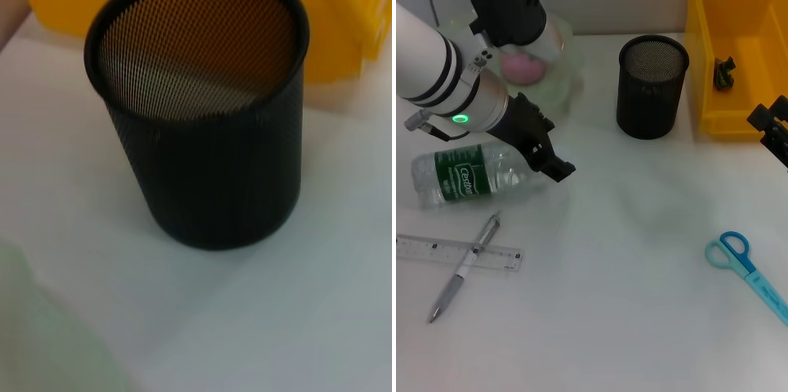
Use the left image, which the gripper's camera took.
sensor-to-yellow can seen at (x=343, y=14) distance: 0.26 m
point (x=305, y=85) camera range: 0.33 m
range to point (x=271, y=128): 0.21 m
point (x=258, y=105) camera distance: 0.20 m
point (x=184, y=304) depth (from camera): 0.27 m
